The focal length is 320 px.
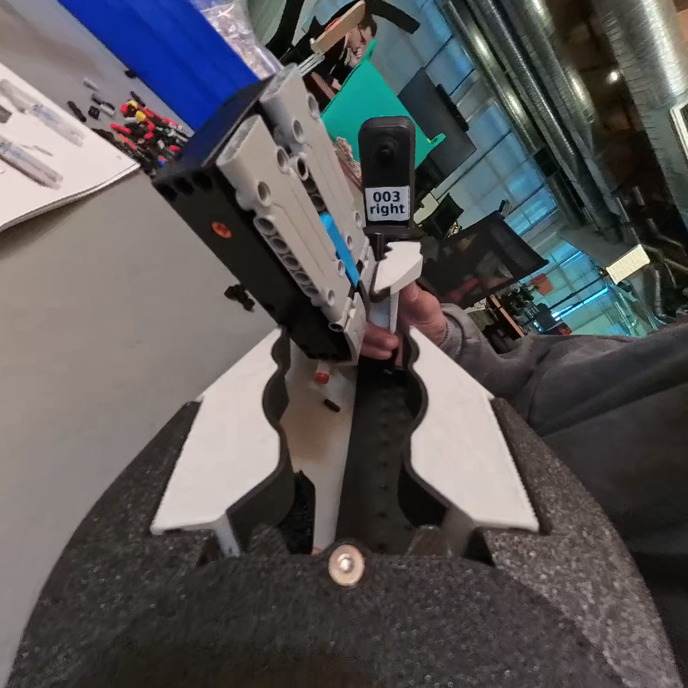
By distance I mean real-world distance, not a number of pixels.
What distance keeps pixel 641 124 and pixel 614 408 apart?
5.462 metres

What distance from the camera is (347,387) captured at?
1.059 ft

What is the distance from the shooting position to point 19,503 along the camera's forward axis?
0.390 feet

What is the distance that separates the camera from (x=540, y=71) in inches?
178.85

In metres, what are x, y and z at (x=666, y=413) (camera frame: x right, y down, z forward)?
(0.253, 0.056, 0.241)

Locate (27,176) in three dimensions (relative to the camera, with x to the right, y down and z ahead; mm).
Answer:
(-185, -97, 196)

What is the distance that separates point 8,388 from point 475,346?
1.223ft

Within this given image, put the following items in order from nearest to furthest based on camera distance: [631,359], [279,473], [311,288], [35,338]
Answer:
[279,473]
[311,288]
[35,338]
[631,359]

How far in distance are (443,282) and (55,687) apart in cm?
144.8

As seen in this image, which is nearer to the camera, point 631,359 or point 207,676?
point 207,676

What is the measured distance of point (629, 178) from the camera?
445.7cm

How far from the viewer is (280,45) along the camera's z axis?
2.619m

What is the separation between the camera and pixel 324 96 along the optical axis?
2364 mm

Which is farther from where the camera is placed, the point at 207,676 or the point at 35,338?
the point at 35,338

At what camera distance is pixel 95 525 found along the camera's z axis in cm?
6.0

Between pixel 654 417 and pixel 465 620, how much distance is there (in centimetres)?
30.7

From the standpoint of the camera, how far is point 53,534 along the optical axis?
12.0cm

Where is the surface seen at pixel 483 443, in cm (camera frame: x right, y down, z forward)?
(3.4, 2.5, 7.6)

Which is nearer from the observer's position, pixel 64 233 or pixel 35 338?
pixel 35 338

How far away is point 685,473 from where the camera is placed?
0.695 feet

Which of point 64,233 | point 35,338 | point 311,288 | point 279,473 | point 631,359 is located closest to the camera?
point 279,473

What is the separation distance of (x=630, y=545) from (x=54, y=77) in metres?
0.576
